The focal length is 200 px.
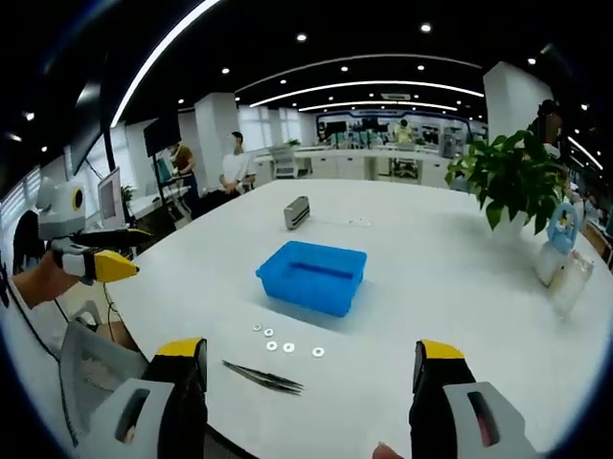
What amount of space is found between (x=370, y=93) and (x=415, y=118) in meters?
1.39

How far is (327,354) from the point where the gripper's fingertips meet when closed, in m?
0.16

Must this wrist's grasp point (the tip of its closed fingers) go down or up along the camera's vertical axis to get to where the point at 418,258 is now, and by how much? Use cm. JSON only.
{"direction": "up", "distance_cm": 2.7}

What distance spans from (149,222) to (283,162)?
6.420 ft

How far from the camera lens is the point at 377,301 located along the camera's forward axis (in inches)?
12.92

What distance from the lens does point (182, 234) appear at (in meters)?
0.67

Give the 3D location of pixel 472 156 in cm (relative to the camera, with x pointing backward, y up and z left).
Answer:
(-39.3, 24.9, -46.6)

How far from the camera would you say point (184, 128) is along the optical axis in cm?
329.1

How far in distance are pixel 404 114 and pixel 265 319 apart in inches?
237.35

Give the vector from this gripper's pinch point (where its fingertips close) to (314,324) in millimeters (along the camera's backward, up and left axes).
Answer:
(-175, -66, -5)

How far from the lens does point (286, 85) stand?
11.692 feet

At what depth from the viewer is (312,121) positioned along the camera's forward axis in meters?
5.21

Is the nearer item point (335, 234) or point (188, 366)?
point (188, 366)

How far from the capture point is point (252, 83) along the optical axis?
3.04 meters

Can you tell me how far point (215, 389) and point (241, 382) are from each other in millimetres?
40

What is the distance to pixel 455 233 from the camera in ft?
1.66

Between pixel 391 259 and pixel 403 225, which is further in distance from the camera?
pixel 403 225

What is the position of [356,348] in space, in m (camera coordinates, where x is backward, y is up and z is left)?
(-0.253, -0.149, -0.068)

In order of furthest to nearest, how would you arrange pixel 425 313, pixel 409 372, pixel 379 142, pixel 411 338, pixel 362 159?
pixel 379 142 > pixel 362 159 > pixel 425 313 > pixel 411 338 > pixel 409 372

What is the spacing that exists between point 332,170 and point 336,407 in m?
2.68

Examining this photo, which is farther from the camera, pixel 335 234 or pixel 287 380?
pixel 335 234

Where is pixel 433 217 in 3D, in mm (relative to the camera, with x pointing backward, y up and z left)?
(-617, 93, -442)

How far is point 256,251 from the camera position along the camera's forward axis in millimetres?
510

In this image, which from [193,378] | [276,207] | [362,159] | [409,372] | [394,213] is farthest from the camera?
[362,159]

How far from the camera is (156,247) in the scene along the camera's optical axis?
599mm

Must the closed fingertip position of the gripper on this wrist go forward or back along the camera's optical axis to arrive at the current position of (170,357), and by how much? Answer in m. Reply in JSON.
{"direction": "back", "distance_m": 0.031}

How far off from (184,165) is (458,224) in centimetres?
266.8
